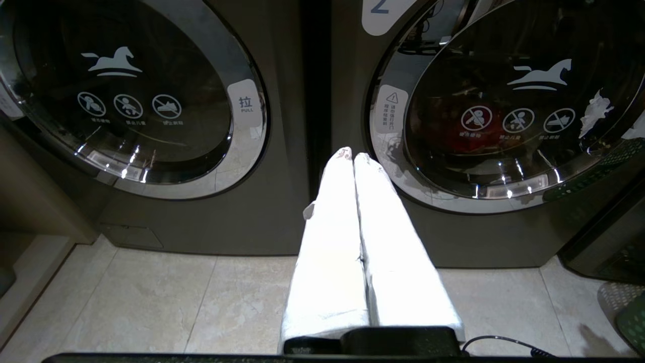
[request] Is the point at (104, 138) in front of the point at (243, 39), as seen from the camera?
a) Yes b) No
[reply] b)
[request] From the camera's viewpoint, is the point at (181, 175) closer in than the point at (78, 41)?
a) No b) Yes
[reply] a)
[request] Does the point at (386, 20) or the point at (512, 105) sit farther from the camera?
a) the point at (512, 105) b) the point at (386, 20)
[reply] a)
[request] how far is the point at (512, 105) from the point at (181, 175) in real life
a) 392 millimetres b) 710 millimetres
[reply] b)
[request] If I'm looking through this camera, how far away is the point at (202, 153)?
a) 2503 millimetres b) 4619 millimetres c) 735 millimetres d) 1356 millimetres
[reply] c)
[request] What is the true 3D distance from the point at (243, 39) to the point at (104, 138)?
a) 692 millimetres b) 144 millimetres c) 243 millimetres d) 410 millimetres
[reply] d)
